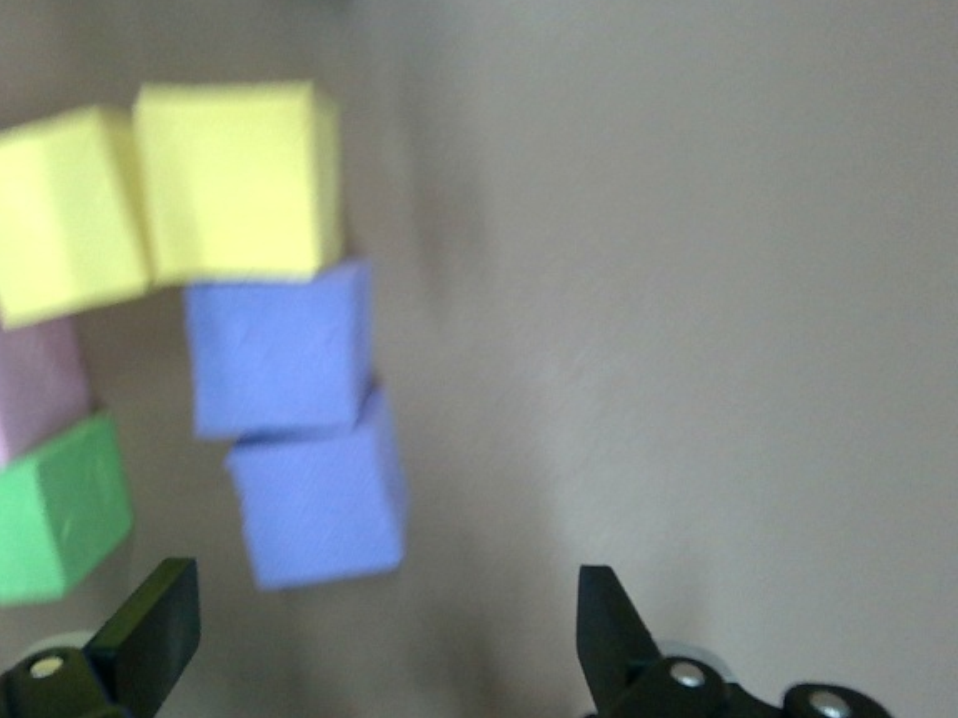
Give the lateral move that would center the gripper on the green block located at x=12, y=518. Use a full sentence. Laterally, the green block located at x=12, y=518 lies away from the gripper tips by 157 mm to the left.
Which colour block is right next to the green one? the pink-purple one
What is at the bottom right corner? a black gripper finger
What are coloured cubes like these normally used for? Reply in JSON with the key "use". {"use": "stacking and building"}
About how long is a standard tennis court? A standard tennis court is about 23.8 metres (78 feet) long.
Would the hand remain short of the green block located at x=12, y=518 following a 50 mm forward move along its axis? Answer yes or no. Yes
